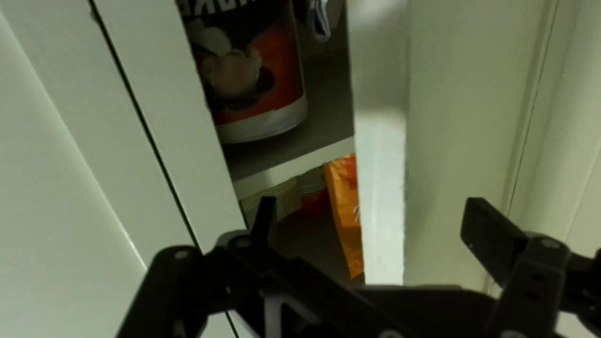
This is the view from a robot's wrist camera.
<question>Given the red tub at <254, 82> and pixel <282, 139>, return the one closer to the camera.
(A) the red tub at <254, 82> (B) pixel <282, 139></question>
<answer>(A) the red tub at <254, 82></answer>
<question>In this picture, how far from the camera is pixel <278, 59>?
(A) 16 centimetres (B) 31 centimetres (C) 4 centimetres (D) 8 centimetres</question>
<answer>(B) 31 centimetres</answer>
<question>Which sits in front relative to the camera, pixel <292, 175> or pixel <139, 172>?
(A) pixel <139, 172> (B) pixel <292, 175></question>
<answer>(A) pixel <139, 172></answer>
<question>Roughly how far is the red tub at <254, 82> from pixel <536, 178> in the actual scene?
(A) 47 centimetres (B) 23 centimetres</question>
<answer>(A) 47 centimetres</answer>
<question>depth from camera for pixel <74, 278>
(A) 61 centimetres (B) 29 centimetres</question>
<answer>(B) 29 centimetres</answer>
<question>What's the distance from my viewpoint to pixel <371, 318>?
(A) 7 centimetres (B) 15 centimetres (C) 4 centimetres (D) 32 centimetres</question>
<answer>(A) 7 centimetres</answer>
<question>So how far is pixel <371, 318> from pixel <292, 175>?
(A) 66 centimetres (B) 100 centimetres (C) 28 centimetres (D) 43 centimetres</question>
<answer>(C) 28 centimetres</answer>
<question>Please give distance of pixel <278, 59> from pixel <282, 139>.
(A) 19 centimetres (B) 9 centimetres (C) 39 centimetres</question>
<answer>(B) 9 centimetres</answer>
